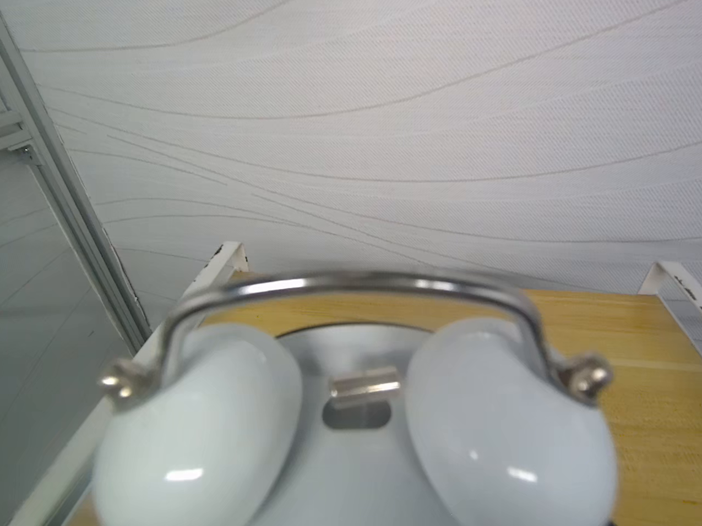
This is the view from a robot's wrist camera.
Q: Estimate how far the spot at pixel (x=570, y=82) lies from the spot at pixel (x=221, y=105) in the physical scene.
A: My estimate is 0.338 m.
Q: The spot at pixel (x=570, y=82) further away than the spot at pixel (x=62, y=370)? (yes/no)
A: no
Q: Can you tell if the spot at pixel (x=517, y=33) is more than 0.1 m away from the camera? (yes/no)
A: yes
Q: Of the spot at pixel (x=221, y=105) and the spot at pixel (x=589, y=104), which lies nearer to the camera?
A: The spot at pixel (x=589, y=104), I think.
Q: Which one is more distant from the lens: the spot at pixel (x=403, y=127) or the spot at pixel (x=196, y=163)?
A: That would be the spot at pixel (x=196, y=163).
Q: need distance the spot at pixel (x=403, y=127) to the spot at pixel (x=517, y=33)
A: Around 0.118 m.
